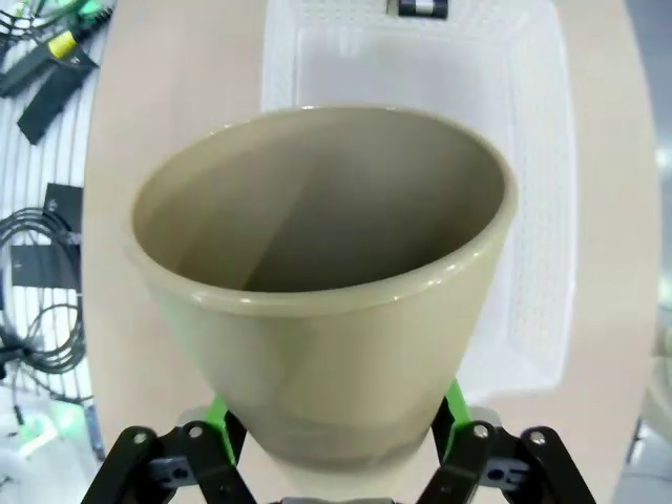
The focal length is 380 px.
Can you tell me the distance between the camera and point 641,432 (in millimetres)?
1233

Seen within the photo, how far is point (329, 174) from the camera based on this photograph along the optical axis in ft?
0.40

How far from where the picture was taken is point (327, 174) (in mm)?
120

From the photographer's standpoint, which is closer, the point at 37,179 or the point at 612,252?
the point at 612,252

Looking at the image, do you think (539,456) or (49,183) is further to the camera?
(49,183)

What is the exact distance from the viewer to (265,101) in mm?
217

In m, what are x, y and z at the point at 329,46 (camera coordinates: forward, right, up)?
(0.289, -0.007, 0.186)

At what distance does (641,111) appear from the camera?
30.6 cm

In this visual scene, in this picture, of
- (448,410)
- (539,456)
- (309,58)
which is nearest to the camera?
(539,456)

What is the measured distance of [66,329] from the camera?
0.43 metres

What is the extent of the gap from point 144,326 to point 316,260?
23.2cm

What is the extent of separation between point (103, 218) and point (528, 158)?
1.252 feet

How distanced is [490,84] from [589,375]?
11.91 inches

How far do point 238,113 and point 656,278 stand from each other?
0.46 m

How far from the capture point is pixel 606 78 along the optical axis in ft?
0.99

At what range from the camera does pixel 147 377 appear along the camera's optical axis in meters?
0.30

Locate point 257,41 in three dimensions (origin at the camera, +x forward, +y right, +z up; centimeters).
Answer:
(28.6, -6.9, 19.3)

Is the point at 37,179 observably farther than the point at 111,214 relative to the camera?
Yes

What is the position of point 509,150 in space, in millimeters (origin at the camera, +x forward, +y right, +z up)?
(302, 152, 100)

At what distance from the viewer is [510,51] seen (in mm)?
296

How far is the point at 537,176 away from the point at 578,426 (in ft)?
0.87

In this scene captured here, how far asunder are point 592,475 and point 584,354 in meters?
0.17

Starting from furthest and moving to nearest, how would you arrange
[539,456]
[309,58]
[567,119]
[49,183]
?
[49,183] > [309,58] > [567,119] > [539,456]
